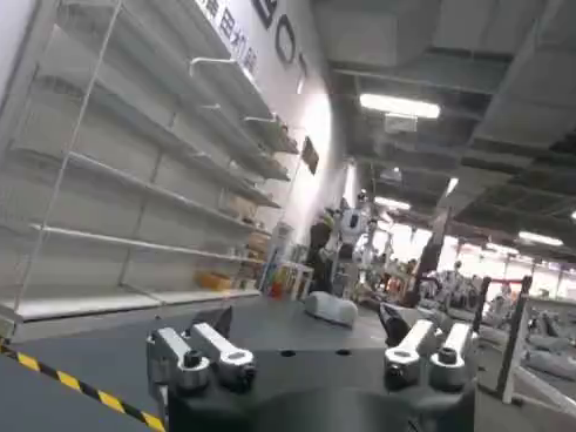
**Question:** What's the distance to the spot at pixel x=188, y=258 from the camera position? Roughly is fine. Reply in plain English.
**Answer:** In camera coordinates, the spot at pixel x=188, y=258 has a depth of 307 cm.

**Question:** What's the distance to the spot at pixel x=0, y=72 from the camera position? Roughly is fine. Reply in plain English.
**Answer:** In camera coordinates, the spot at pixel x=0, y=72 has a depth of 140 cm.

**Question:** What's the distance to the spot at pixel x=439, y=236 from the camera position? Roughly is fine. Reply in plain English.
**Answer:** In camera coordinates, the spot at pixel x=439, y=236 has a depth of 602 cm.

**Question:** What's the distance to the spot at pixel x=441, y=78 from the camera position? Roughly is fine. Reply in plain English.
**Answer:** In camera coordinates, the spot at pixel x=441, y=78 has a depth of 479 cm.

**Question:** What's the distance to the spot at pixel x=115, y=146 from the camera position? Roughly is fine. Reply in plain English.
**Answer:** In camera coordinates, the spot at pixel x=115, y=146 has a depth of 206 cm.

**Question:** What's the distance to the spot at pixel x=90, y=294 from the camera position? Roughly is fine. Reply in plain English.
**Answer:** In camera coordinates, the spot at pixel x=90, y=294 has a depth of 209 cm.

